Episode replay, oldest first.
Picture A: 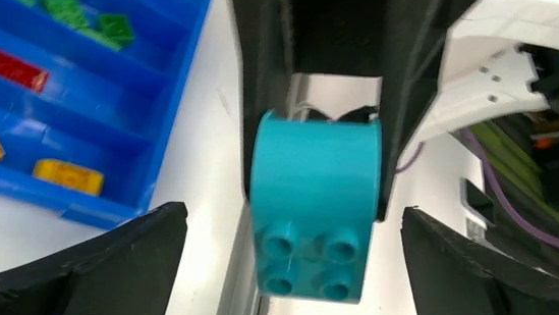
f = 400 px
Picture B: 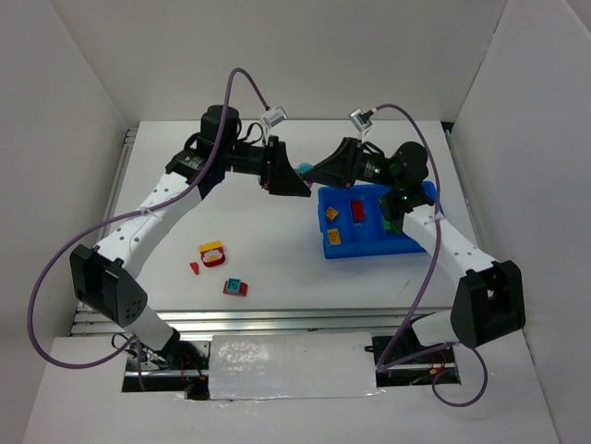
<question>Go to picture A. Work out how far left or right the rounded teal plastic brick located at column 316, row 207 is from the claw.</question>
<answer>Right by 0.8 cm.</answer>
